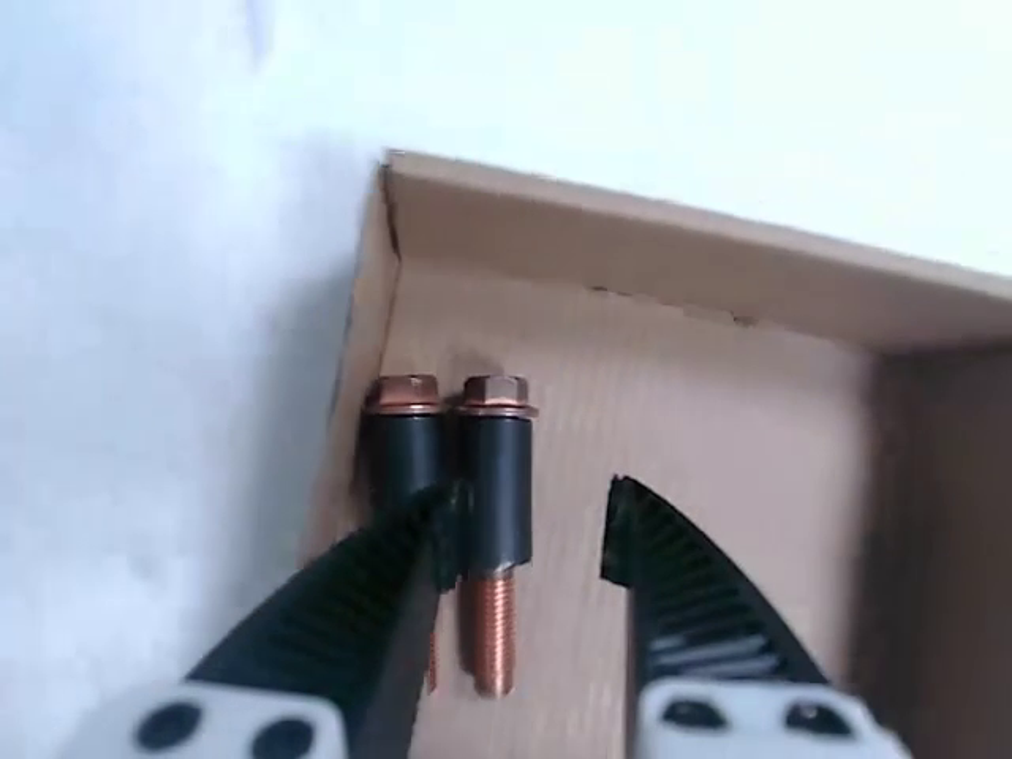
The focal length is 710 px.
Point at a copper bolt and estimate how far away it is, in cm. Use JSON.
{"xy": [494, 592], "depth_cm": 16.2}
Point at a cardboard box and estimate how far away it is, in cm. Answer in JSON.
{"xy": [807, 388], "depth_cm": 18.3}
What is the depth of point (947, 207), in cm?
19.5
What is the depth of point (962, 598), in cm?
16.3
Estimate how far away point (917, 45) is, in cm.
19.7
